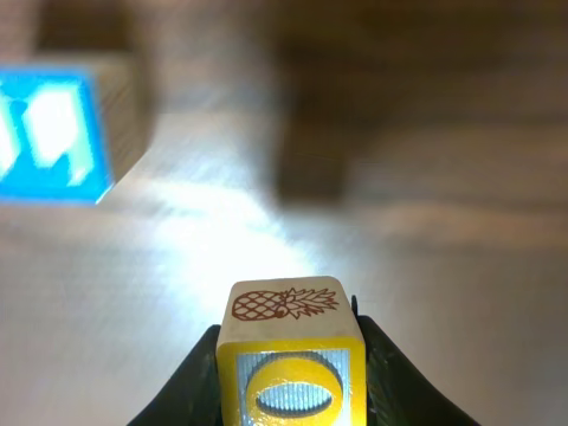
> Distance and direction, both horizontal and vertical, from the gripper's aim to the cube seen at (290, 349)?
Jog 0.2 centimeters to the right and 1.3 centimeters up.
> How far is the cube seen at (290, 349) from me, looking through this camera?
Close to 7.8 centimeters.
